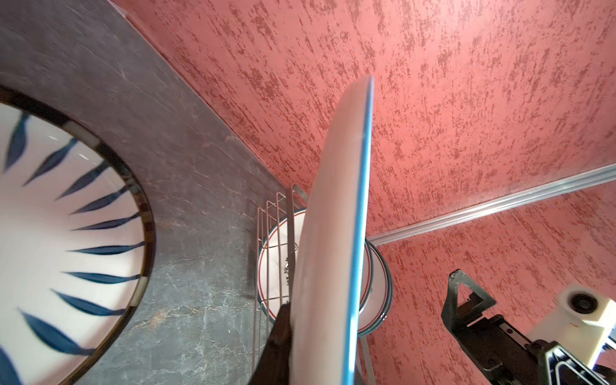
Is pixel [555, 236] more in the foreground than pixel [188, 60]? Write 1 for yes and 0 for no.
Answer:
0
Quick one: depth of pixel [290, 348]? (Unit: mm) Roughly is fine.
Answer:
70 millimetres
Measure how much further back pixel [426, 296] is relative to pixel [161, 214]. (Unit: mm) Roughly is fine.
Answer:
506 millimetres
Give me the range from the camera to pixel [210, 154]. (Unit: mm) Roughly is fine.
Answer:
395 millimetres
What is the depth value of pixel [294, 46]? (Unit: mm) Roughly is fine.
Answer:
385 millimetres
